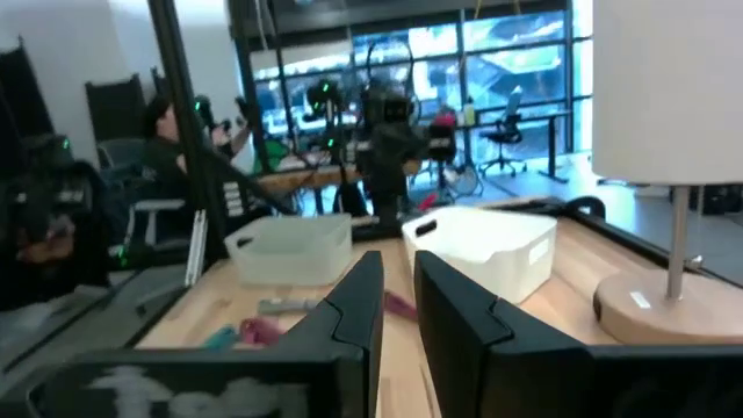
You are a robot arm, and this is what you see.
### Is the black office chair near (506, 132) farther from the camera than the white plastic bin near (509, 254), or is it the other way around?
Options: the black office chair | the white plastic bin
the black office chair

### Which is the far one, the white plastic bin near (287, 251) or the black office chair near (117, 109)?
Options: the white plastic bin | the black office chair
the black office chair

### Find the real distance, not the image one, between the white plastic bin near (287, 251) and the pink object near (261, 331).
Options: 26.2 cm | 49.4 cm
26.2 cm

